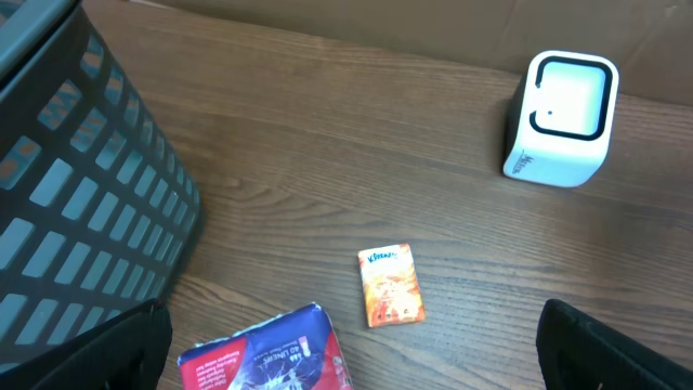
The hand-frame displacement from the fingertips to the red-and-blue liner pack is 5.6 centimetres left, 17.7 centimetres down and 13.3 centimetres forward.
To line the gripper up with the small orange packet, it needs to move 4.0 centimetres right.
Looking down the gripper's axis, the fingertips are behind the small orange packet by 20.3 centimetres.
